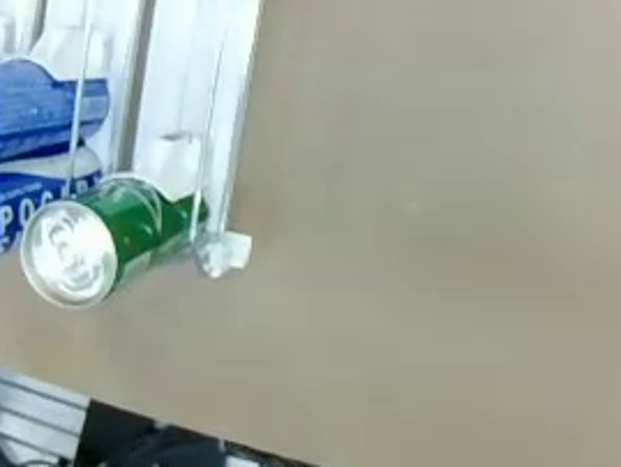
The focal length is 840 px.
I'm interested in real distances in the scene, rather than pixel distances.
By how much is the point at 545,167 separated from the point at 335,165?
4.79 inches

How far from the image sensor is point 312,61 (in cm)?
48.1

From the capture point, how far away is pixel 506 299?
19.08 inches

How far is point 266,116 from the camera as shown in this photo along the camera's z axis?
0.495 m

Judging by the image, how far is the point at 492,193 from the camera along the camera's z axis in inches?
18.64

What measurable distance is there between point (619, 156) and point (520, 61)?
7.8cm

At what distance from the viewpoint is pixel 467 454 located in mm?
511

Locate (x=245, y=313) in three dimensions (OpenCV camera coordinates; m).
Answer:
(-0.041, 0.050, 0.525)

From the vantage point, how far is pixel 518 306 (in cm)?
48.4

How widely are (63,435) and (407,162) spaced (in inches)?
18.24

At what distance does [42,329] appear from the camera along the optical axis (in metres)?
0.566

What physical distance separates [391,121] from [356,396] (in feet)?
0.565

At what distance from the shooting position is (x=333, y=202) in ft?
1.630

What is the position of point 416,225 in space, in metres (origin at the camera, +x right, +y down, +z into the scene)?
(0.062, -0.005, 0.488)

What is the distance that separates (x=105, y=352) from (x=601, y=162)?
343 millimetres

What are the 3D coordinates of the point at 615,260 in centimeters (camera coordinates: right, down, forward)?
(17.6, 1.5, 46.5)

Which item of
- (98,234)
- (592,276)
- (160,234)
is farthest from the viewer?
(592,276)

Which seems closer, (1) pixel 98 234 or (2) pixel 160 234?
(1) pixel 98 234

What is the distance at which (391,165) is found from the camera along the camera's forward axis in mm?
483

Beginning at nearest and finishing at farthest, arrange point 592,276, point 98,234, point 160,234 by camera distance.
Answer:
point 98,234
point 160,234
point 592,276

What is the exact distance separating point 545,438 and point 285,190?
0.221m

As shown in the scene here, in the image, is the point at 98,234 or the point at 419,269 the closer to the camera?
the point at 98,234
